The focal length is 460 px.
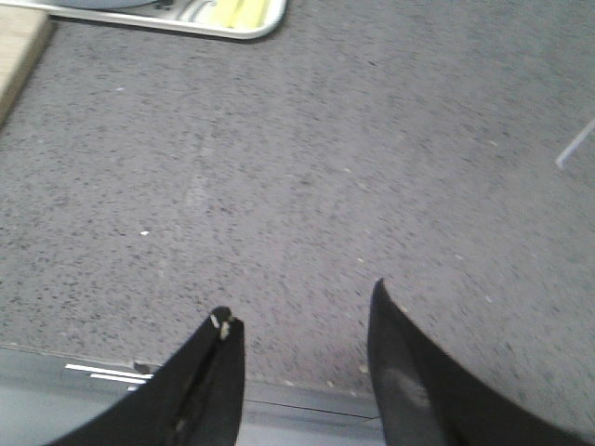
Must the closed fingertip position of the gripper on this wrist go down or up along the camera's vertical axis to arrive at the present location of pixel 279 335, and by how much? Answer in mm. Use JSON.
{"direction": "down", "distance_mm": 47}

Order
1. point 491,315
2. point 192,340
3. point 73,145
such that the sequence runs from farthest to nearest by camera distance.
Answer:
point 73,145
point 491,315
point 192,340

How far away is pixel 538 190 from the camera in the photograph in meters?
0.348

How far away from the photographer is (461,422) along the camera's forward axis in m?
0.065

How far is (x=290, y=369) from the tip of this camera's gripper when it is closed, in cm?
18.0

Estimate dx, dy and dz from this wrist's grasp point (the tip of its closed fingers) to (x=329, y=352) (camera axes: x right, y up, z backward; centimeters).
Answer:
(1.9, -5.7, -17.3)

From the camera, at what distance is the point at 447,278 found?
12.33 inches

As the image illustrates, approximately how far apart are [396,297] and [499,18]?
11.63 inches

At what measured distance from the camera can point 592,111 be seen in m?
0.384

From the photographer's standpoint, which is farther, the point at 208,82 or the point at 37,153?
the point at 208,82

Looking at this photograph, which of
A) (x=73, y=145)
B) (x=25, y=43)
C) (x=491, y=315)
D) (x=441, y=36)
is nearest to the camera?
(x=491, y=315)

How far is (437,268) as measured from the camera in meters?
0.316

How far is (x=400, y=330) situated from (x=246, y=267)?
0.223 meters

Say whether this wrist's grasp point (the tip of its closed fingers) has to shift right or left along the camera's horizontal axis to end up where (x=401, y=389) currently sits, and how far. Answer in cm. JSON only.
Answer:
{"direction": "right", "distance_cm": 1.7}

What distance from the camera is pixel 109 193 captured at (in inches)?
13.10

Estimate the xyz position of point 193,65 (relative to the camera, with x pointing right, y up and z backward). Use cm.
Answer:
(-8.5, 12.4, -38.9)

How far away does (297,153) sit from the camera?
13.91 inches

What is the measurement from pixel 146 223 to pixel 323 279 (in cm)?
13.0

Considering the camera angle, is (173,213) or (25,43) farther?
(25,43)

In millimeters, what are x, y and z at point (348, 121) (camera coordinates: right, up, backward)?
(43, 73, -370)

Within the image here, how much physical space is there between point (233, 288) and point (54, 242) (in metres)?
0.128

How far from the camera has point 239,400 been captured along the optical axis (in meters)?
0.109

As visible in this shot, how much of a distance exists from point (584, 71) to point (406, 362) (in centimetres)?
42.4

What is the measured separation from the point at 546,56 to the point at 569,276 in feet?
0.683

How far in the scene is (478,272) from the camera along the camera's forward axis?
0.316 m

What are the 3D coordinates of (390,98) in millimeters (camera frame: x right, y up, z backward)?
(80, 94, -382)

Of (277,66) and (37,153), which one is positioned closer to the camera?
(37,153)
